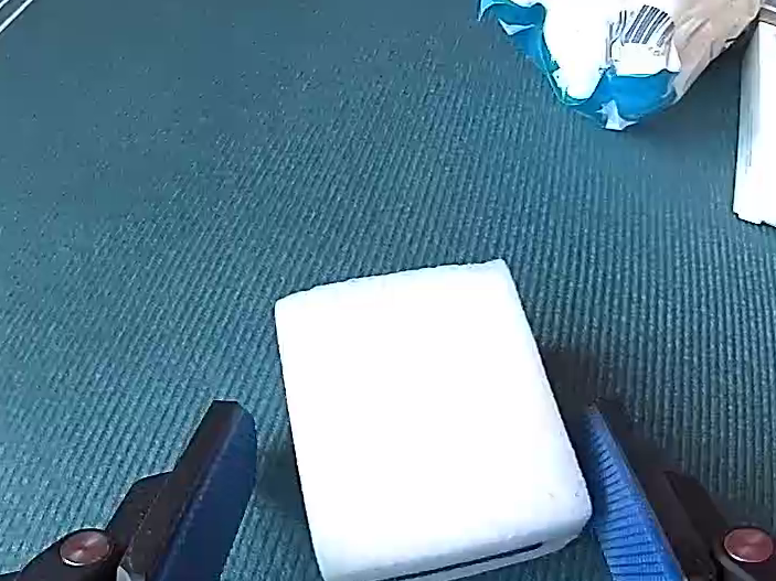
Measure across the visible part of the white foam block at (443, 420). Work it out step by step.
Real size ≈ 4.3 cm
Edges: (295, 451), (554, 398)
Apparent size = sqrt((554 - 295)^2 + (451 - 398)^2) = 264 px
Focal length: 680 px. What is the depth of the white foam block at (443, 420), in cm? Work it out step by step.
Distance = focal length * real size / apparent size = 680 * 4.3 / 264 = 11.1 cm
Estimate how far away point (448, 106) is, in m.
0.202
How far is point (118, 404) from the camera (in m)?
0.134
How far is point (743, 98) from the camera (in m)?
0.207
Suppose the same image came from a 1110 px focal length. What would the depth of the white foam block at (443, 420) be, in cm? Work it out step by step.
Distance = focal length * real size / apparent size = 1110 * 4.3 / 264 = 18.1 cm
